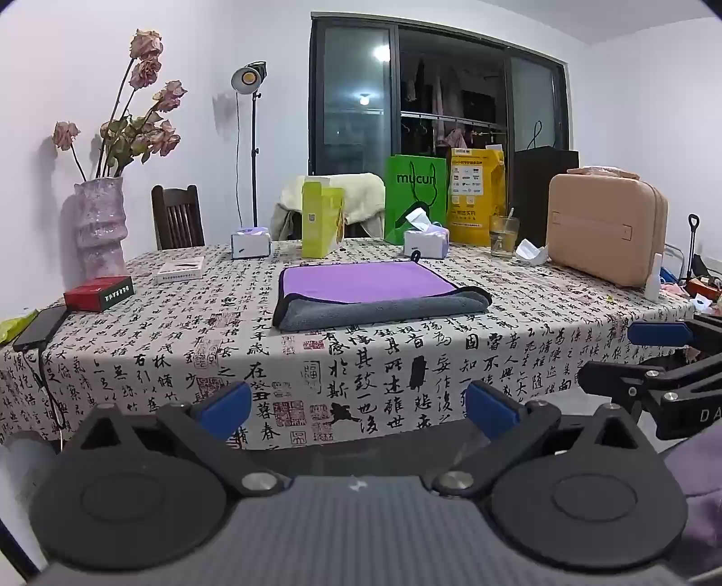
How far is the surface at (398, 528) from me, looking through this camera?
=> 4.4 cm
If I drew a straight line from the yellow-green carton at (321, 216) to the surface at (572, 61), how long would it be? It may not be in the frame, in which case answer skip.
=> 333.6 cm
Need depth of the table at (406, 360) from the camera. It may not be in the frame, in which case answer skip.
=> 37.3 cm
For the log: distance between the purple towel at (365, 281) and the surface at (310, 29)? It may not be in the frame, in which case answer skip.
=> 241.2 cm
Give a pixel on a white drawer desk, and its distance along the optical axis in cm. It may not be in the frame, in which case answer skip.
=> skip
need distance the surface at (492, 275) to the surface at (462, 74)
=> 373.0 cm
